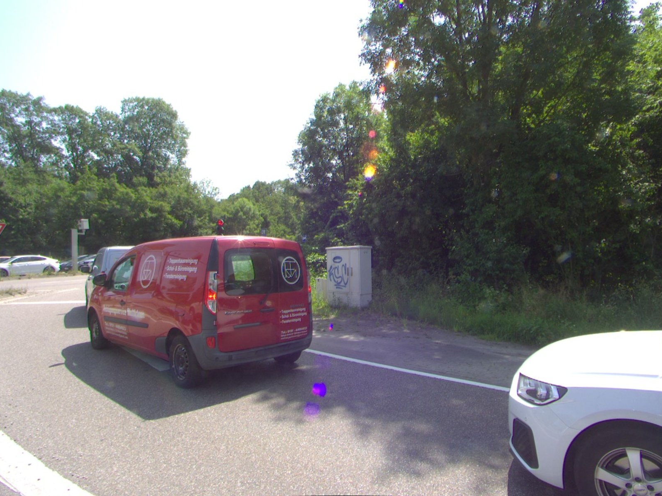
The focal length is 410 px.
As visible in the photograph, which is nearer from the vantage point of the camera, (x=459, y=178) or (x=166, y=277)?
(x=166, y=277)

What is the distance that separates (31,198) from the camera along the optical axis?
48.1 meters

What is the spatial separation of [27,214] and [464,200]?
50.9m

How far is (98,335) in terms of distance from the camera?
22.3 feet

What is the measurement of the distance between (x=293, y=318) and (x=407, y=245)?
347 inches

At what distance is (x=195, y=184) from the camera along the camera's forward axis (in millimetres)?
60647

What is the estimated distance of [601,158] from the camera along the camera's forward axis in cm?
1085

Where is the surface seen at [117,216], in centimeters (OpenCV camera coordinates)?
(-2527, -354, 4886)

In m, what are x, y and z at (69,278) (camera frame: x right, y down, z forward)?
(-14.93, 1.71, 23.63)

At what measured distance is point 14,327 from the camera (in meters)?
8.86

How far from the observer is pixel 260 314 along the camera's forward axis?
4.95 m

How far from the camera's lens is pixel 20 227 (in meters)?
45.8

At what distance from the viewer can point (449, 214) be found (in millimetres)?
13201

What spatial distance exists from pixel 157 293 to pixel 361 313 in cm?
583

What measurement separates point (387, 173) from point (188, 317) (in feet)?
30.6

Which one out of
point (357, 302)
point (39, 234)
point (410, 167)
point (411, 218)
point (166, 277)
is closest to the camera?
point (166, 277)

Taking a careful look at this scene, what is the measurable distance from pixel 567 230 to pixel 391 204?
4.90m

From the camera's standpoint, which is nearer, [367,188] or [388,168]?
[367,188]

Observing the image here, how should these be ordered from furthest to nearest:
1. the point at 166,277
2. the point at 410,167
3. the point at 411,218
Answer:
the point at 410,167 → the point at 411,218 → the point at 166,277

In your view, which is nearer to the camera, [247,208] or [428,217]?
[428,217]

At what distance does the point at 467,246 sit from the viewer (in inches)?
435

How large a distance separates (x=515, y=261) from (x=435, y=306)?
8.61 feet

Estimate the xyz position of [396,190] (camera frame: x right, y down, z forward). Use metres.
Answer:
(2.04, -1.72, 12.53)
